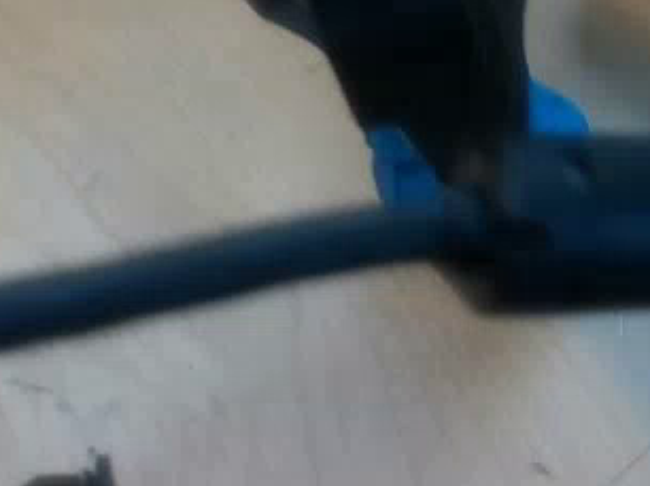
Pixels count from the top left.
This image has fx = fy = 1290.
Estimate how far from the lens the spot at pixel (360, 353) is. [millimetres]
302 millimetres, roughly.
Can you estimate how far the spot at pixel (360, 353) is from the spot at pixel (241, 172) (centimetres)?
Just about 6.6 centimetres.
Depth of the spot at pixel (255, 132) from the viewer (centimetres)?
35.0 centimetres or so.
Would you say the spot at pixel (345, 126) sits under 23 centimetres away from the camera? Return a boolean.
False
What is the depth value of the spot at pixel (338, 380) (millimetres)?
Its depth is about 299 millimetres.
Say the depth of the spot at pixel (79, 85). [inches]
Maybe 14.6 inches.
